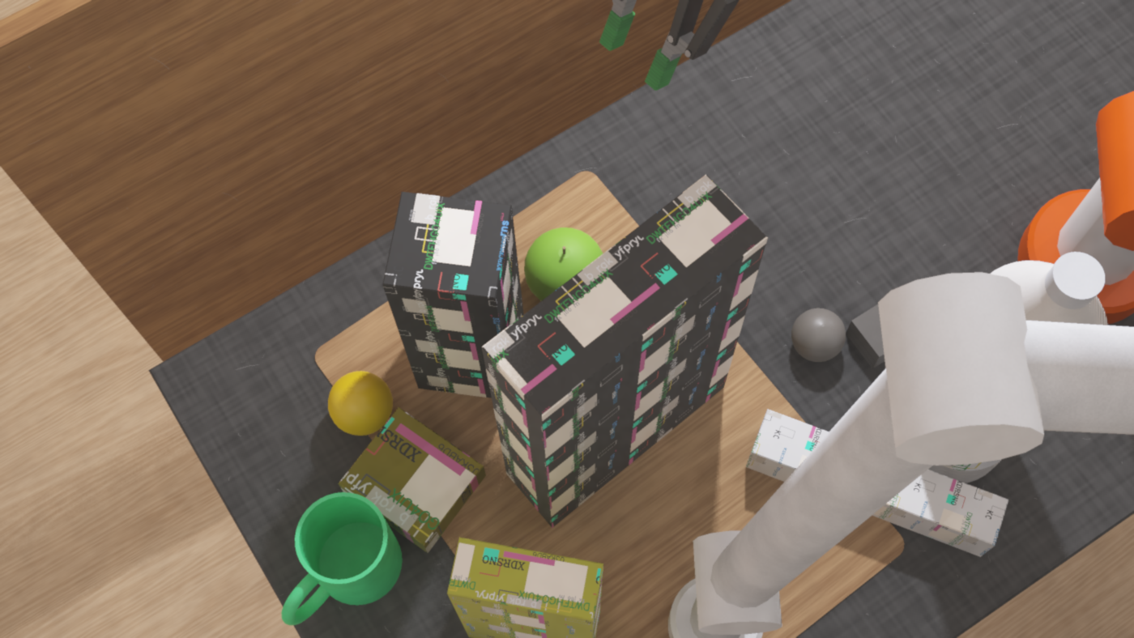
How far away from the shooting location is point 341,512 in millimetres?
1044

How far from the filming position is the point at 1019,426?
1.576ft

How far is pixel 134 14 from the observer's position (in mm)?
1012

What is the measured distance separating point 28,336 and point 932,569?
4.904 feet

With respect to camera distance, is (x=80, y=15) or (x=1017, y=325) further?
(x=80, y=15)

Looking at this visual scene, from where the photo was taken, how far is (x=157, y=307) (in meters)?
1.377

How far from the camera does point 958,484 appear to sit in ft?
3.433

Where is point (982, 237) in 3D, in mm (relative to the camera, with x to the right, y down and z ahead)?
(347, -68, 1167)

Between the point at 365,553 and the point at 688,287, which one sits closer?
the point at 688,287

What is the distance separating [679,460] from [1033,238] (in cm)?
33.9

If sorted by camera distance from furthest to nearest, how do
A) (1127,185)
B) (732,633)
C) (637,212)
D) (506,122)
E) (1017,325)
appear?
(506,122) → (637,212) → (1127,185) → (732,633) → (1017,325)

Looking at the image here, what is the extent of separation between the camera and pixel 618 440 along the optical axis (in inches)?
39.47

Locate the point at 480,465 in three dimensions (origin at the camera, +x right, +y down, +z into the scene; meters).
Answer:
(-0.066, 0.112, 1.069)

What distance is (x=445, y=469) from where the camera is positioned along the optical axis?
42.04 inches

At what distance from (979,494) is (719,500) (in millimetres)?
194

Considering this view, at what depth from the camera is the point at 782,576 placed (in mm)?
766

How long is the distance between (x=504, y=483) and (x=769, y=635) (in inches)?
9.14
